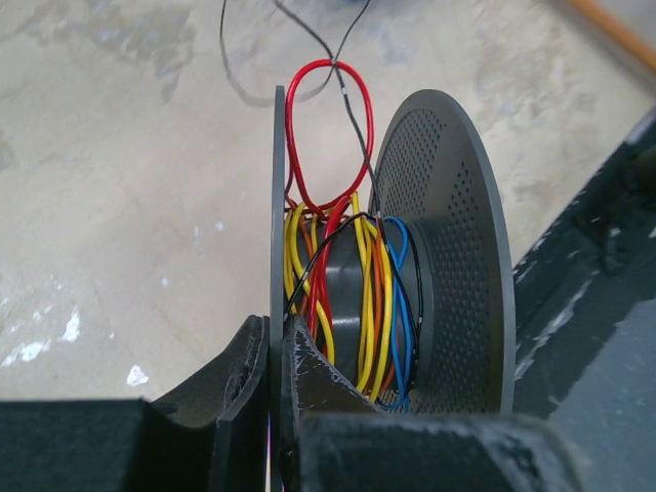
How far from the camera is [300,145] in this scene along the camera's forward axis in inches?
17.60

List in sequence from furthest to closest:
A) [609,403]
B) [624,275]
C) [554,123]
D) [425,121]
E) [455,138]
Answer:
[554,123] > [624,275] > [609,403] > [425,121] > [455,138]

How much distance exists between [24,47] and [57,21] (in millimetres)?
44

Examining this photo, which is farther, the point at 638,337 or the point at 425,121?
the point at 638,337

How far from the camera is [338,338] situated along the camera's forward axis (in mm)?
172

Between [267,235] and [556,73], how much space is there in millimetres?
389

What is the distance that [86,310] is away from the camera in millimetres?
372

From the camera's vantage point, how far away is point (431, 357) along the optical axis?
0.169m

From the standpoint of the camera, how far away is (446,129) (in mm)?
166

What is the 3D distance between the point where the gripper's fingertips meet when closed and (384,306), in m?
0.045

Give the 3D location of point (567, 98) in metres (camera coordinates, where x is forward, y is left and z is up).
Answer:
(0.519, -0.273, 0.168)

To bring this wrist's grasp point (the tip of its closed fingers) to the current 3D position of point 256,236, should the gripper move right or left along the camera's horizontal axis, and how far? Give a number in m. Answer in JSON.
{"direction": "left", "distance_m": 0.052}

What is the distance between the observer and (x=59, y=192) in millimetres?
392

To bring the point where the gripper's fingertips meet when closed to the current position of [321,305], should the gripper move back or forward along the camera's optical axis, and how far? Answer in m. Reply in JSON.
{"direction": "forward", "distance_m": 0.019}

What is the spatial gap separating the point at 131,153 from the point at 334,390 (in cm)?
39.8

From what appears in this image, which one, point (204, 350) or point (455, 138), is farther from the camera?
point (204, 350)

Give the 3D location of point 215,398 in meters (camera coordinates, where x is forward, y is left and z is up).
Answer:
(0.077, 0.020, -0.027)

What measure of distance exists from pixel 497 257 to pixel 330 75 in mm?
389

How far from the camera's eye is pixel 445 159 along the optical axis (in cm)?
16.6

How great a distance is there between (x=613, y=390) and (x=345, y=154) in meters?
0.346

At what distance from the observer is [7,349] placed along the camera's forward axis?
13.91 inches

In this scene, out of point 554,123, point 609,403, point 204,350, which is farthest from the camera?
point 554,123

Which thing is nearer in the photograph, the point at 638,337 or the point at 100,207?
the point at 100,207

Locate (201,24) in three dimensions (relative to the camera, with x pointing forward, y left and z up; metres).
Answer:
(0.460, 0.135, 0.236)

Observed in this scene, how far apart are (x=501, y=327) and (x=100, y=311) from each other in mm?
351

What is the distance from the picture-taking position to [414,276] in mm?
176

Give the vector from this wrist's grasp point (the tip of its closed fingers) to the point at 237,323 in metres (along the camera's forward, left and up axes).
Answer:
(0.246, 0.066, -0.044)
